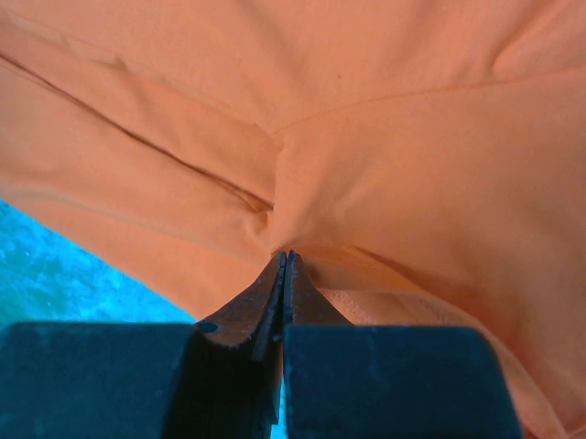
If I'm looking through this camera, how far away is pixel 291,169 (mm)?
161 mm

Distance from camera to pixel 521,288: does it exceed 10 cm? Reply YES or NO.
YES

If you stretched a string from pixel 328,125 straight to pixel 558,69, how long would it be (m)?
0.086 m

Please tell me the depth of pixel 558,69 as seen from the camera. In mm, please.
125 mm

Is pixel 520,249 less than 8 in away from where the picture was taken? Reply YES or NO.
YES

